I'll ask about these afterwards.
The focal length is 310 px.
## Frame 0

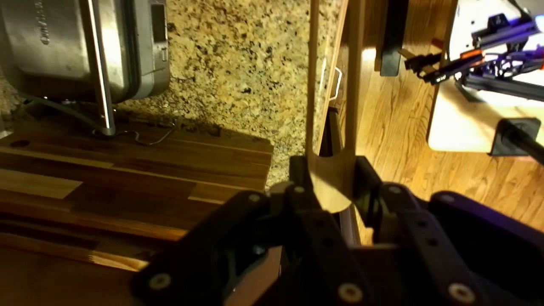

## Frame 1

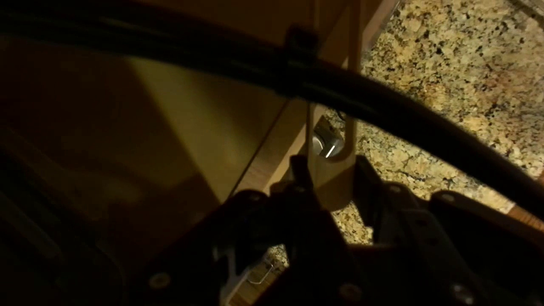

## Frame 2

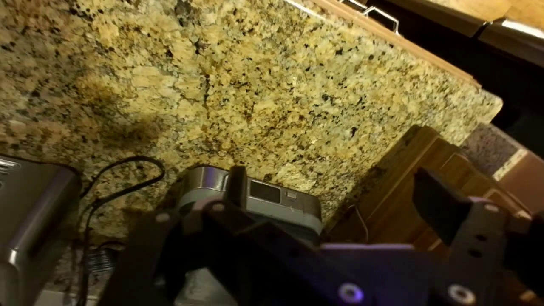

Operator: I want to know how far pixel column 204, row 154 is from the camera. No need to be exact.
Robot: 59 cm
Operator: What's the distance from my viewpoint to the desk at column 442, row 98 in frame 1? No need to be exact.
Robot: 65 cm
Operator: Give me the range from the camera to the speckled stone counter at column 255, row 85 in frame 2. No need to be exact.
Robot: 53 cm
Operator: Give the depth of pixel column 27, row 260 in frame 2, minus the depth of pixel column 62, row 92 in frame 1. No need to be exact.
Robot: 19 cm
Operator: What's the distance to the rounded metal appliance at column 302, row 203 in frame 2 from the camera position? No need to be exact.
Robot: 63 cm
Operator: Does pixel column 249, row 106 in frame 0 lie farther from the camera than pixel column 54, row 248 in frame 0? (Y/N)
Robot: Y
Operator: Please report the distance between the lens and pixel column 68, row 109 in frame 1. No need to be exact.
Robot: 25 cm
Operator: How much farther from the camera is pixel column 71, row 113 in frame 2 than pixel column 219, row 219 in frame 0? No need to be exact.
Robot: 41 cm
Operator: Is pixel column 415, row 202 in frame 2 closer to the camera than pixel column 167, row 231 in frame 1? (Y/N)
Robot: Y
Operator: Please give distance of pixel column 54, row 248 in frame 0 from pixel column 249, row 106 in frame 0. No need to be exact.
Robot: 43 cm
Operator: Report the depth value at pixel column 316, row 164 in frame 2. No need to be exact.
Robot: 64 cm
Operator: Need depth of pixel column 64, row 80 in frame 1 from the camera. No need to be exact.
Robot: 25 cm
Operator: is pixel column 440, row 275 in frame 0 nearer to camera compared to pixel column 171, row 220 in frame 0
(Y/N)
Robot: Y
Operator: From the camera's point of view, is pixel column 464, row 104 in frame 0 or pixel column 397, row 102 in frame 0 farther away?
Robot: pixel column 397, row 102 in frame 0
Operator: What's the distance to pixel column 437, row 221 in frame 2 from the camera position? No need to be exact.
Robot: 14 cm
